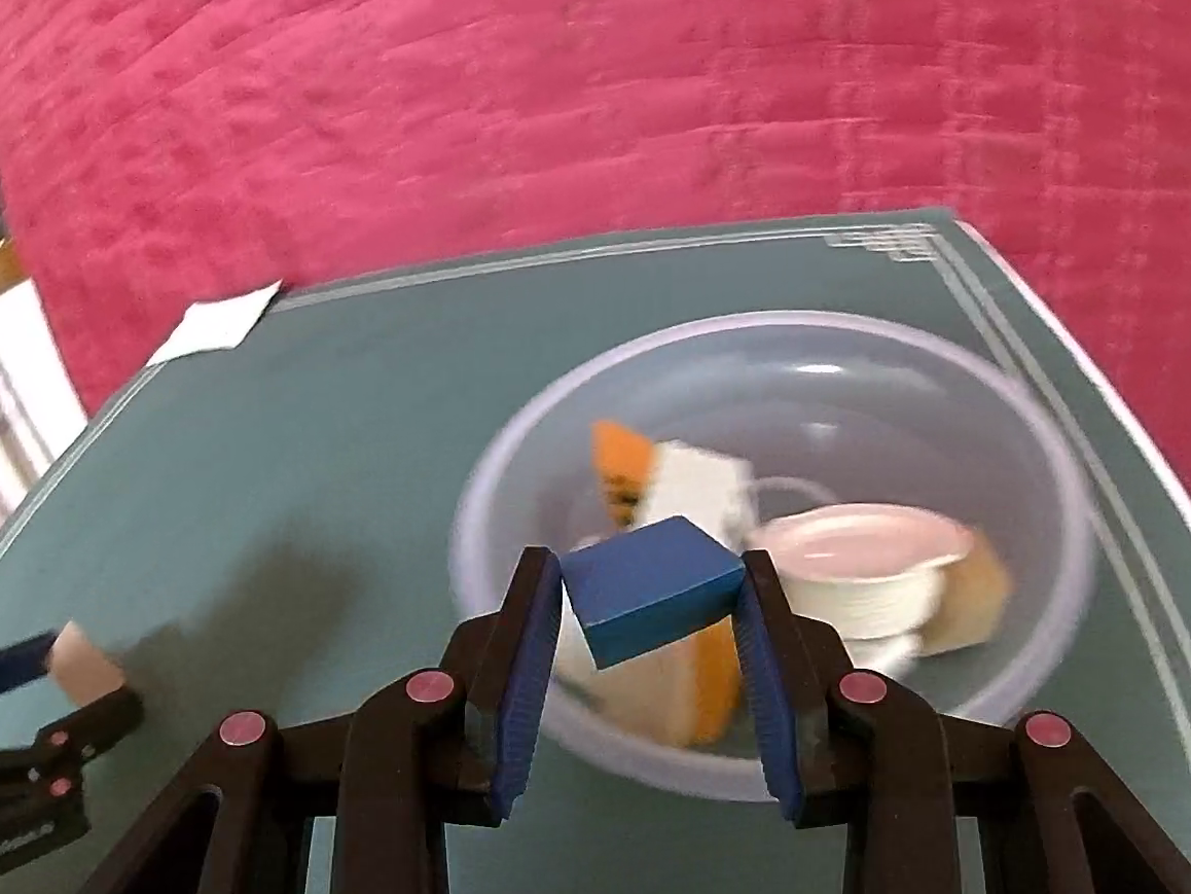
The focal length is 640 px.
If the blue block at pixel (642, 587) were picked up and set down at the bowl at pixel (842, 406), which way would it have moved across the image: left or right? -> Right.
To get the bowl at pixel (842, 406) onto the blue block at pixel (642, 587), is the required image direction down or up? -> Down.
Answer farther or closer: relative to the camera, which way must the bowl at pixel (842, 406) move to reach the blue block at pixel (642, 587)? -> Closer.
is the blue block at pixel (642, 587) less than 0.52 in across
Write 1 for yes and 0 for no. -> 0
